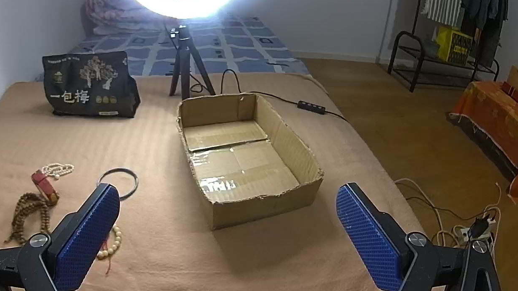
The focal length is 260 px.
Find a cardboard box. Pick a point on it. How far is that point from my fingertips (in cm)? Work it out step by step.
Where the fingertips would meet: at (229, 181), depth ≈ 12.9 cm
Cardboard box: at (253, 169), depth ≈ 42.7 cm
Ahead = object depth - fingertip depth = 42.7 - 12.9 = 29.8 cm
Right of the fingertips ≈ 4.1 cm
Down from the fingertips ≈ 6.3 cm
Total distance = √(ahead² + right² + down²) = √(29.8² + 4.1² + 6.3²) = 30.7 cm
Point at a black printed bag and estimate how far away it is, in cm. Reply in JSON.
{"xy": [96, 85], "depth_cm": 52.5}
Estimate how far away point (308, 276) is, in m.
0.26
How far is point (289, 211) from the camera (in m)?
0.35
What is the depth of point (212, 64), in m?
0.88
